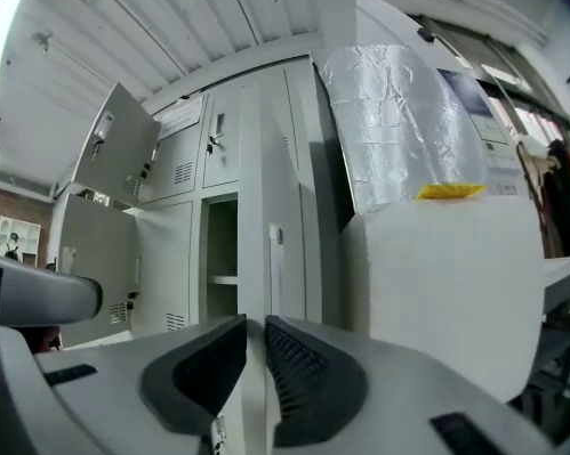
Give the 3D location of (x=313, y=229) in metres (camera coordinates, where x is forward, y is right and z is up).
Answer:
(0.362, 0.059, -0.005)

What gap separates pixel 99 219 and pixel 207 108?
516 millimetres

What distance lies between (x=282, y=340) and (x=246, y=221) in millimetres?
80

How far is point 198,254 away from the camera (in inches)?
15.75

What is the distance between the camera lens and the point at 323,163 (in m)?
0.833

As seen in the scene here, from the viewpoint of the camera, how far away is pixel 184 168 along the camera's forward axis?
47.0cm

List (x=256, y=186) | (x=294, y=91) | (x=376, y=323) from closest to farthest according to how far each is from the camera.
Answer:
(x=256, y=186) → (x=376, y=323) → (x=294, y=91)

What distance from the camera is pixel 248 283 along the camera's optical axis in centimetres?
11.1

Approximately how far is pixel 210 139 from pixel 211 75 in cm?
131.8

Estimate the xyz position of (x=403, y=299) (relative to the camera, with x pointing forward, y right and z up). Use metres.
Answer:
(0.255, 0.202, -0.117)

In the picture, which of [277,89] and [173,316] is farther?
[277,89]

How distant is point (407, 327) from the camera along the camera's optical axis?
0.244 m

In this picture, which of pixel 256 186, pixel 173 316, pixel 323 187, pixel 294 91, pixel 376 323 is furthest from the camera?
pixel 323 187

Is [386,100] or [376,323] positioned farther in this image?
[386,100]

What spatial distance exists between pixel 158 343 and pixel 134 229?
632mm

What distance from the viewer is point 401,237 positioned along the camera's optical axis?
0.905ft

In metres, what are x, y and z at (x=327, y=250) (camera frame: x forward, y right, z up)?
(0.730, 0.180, -0.095)

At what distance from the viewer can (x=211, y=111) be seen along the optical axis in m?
0.499

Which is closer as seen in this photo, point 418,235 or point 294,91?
point 418,235

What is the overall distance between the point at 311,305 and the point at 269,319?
0.255 metres

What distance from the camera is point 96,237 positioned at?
0.332 m

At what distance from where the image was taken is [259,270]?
11.4 cm

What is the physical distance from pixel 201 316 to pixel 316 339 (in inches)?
16.19
